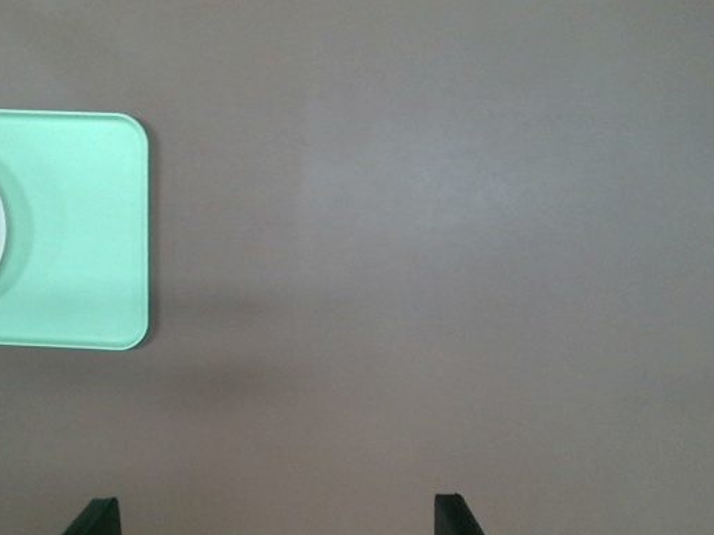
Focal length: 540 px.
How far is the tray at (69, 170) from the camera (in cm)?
62.1
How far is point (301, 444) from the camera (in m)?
0.644
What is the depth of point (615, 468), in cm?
63.5
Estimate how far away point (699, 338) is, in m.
0.608
